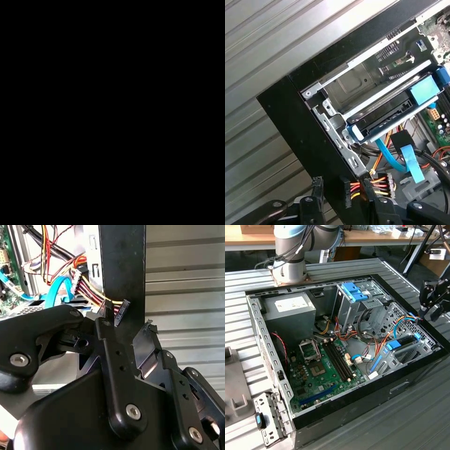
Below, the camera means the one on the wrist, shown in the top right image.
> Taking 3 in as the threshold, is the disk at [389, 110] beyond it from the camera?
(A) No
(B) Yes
(B)
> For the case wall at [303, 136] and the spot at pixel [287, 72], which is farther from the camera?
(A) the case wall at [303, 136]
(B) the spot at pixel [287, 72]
(B)
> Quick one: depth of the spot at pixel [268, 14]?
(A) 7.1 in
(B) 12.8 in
(B)
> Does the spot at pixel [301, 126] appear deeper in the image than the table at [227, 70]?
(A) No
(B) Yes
(A)
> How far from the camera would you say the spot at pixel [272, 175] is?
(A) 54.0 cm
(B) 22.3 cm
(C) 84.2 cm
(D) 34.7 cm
(D)
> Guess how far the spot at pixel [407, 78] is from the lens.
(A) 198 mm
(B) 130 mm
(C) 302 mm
(A)
